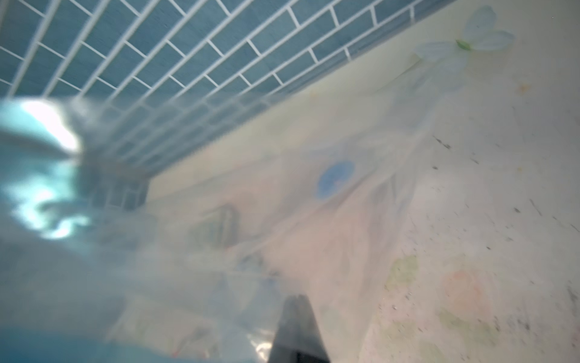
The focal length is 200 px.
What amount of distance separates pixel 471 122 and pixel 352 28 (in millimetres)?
263

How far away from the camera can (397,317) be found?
0.843 feet

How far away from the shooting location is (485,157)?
259 mm

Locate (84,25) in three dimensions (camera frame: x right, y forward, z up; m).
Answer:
(-0.356, 0.348, 0.258)

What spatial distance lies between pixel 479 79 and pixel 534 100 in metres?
0.067

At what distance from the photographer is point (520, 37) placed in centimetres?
28.0

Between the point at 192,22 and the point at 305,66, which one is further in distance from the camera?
the point at 305,66

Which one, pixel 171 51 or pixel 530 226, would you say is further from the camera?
pixel 171 51

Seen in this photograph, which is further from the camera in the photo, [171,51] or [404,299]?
[171,51]

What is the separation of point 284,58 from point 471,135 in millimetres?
358

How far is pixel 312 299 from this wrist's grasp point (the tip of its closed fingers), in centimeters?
22.7

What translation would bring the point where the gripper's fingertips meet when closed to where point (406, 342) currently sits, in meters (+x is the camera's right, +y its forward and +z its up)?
(0.136, 0.150, -0.122)

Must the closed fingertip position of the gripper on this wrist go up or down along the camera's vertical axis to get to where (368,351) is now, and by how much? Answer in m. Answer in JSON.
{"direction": "down", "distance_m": 0.145}

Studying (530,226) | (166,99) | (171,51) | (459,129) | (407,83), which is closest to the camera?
(530,226)

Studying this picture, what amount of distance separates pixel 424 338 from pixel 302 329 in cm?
25.3

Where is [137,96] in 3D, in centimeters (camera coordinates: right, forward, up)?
(-36.8, 48.2, 20.1)

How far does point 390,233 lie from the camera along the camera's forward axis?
0.290 m

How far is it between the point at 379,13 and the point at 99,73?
565 millimetres

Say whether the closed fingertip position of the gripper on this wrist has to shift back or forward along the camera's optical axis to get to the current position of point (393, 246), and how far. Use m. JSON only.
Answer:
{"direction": "forward", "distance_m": 0.188}

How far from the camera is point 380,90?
370 mm

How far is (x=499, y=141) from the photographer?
256 mm

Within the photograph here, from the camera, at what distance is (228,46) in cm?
40.3

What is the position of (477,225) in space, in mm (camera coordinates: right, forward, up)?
(220, 243, -41)

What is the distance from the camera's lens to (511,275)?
21.7cm

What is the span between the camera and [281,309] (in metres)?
0.296

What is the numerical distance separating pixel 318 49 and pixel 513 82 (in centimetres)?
31.4

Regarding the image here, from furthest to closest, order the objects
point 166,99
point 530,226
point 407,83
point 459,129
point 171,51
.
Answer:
point 166,99
point 171,51
point 407,83
point 459,129
point 530,226
